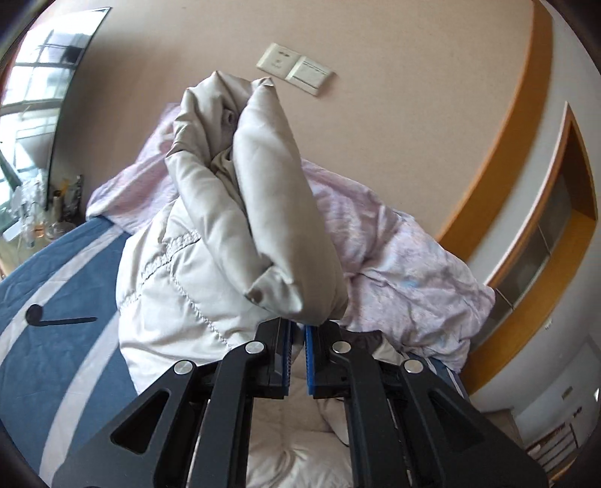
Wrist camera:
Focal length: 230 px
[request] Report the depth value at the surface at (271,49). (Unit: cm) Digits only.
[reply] 42.7
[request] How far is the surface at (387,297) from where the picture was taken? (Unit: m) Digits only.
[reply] 0.523
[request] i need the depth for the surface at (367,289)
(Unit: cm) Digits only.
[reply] 52.9
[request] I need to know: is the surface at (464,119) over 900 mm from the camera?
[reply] nope
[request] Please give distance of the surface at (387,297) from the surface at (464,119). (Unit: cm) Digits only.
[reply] 56.0
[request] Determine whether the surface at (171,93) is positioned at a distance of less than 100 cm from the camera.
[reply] yep
